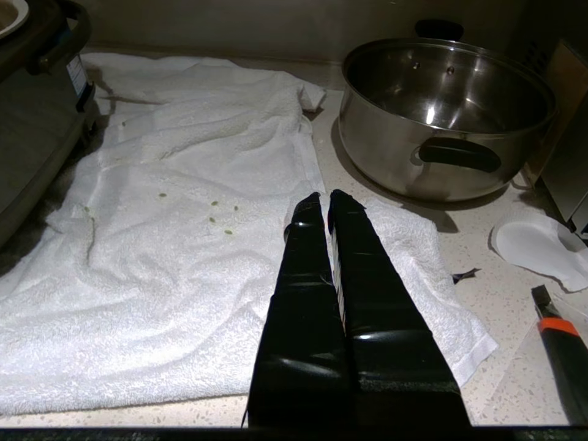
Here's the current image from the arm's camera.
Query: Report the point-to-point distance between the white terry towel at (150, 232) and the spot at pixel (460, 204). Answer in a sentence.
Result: That's roughly 36.5 cm.
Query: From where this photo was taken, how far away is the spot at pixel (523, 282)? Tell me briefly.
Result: Maybe 41.1 cm.
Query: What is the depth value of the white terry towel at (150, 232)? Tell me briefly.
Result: About 41.1 cm from the camera.
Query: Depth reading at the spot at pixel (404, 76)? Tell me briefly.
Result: Close to 57.4 cm.
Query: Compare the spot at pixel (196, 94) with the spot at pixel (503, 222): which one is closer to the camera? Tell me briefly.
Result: The spot at pixel (503, 222).
